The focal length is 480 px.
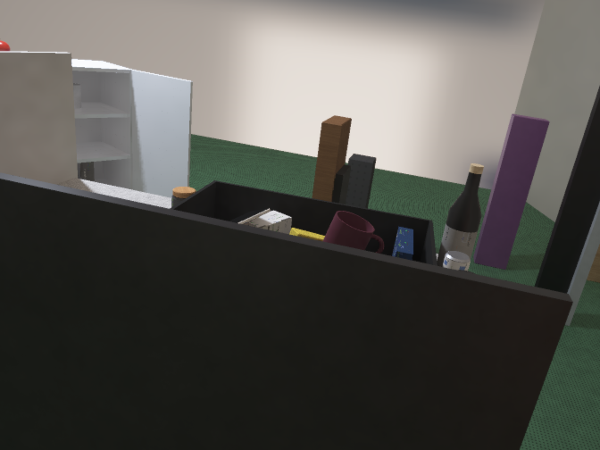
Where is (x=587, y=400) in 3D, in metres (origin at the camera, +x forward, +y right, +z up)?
(2.036, 1.264, -0.770)

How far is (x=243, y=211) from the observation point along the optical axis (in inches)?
52.74

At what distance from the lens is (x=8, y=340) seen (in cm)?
76.6

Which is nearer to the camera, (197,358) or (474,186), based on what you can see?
(197,358)

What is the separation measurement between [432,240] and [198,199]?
0.587 metres

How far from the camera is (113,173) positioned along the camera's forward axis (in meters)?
2.643

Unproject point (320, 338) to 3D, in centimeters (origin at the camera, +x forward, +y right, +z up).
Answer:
(61.4, 2.6, -14.6)

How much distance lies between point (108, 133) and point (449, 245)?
81.89 inches

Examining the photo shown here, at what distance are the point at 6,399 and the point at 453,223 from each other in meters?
0.928

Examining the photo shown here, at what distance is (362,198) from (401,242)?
178.2cm

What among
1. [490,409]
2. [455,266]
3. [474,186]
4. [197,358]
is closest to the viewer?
[490,409]

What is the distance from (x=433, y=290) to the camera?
55.1 cm

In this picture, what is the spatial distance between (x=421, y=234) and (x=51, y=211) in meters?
0.877

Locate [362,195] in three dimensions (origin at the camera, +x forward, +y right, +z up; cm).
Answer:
(288.8, 38.3, 17.6)

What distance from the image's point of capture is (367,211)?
49.57 inches

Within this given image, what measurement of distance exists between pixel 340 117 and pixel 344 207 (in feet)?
4.128

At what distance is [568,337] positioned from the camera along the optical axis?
250.7 centimetres

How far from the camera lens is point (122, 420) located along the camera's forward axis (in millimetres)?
758

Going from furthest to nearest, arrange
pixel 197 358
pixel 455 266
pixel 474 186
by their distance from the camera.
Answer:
pixel 474 186 > pixel 455 266 > pixel 197 358

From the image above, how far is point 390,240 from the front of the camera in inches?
50.07

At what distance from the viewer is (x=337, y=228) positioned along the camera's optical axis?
999mm
